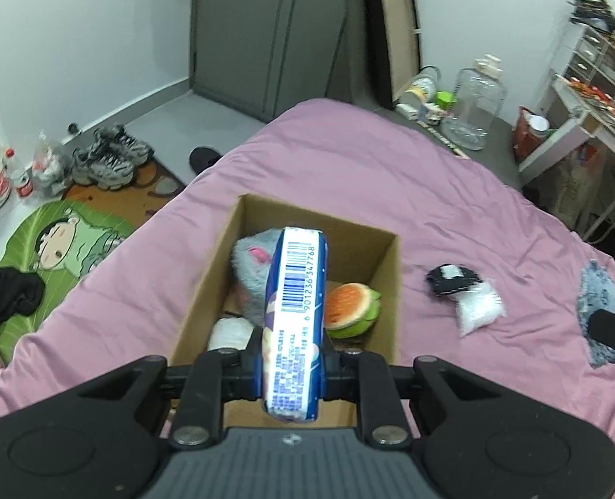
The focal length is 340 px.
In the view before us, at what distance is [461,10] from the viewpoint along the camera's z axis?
0.768m

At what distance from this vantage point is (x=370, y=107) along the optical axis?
743 mm

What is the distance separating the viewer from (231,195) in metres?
0.429

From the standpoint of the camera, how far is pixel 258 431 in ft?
0.198

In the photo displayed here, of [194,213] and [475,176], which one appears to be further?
[475,176]

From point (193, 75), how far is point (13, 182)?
995 millimetres

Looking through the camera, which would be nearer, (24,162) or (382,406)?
(382,406)

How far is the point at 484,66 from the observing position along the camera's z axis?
0.590 m

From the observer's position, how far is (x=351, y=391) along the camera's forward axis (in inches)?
3.85

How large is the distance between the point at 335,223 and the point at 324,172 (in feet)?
0.648

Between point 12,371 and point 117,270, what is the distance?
0.171 meters

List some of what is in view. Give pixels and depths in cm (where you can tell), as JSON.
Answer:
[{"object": "pink bedspread", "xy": [385, 170], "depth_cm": 51.8}, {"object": "green mat", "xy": [62, 243], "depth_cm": 84.0}, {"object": "desk", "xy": [590, 133]}, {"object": "open cardboard box", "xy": [385, 270], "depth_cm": 31.6}, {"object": "blue tissue pack", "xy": [296, 311], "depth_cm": 11.5}, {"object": "grey plush toy", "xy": [251, 265], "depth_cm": 29.2}]

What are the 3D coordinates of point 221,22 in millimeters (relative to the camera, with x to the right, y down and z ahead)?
(-357, -984, 1193)

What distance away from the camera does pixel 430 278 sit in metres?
0.401

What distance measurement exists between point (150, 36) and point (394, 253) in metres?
1.414

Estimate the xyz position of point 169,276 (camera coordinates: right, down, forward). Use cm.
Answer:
(-14.8, 2.9, 34.3)

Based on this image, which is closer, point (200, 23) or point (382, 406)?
point (382, 406)

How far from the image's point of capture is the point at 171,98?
1.419 m
